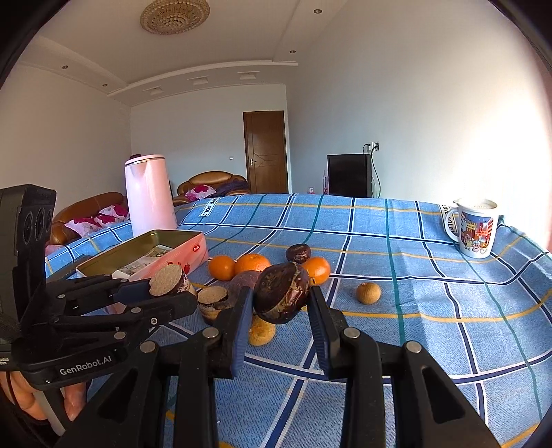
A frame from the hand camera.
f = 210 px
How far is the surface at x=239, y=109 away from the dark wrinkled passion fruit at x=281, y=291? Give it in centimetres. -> I get 470cm.
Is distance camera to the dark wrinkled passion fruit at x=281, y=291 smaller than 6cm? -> no
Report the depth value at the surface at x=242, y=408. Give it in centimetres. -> It's roughly 11cm from the lens.
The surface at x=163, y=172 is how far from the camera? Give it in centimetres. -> I'd say 48cm.
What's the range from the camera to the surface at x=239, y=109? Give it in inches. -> About 151in from the camera.
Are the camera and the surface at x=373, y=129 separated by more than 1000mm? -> yes
